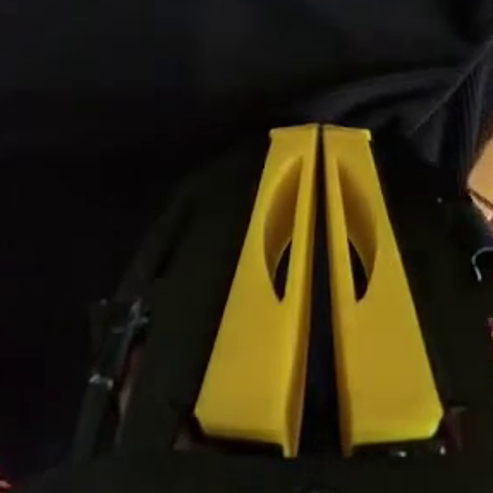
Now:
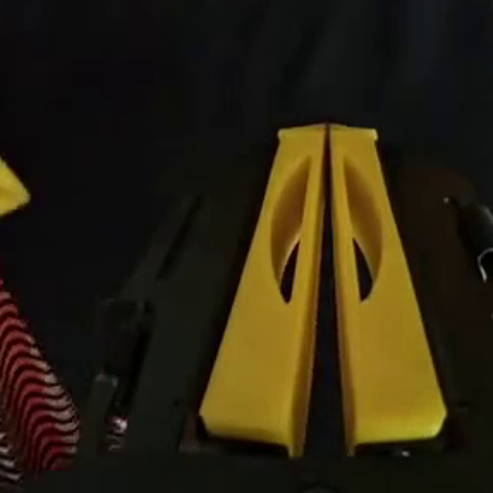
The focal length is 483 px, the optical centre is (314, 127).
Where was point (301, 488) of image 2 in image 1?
on the gripper
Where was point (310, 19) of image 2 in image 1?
[74, 25]
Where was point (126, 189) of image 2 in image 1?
out of view
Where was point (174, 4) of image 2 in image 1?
out of view
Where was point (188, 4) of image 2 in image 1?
out of view
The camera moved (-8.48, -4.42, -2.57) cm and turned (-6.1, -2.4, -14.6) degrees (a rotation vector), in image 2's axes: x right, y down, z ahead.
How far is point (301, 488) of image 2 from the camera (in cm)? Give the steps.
Match in image 1: it moves with the camera, so can't triangulate
Depth by eye ≈ 4.5 cm
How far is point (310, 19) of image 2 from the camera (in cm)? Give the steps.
Match in image 1: (74, 25)
Lens distortion: too large to triangulate
Depth by eye ≈ 23.4 cm
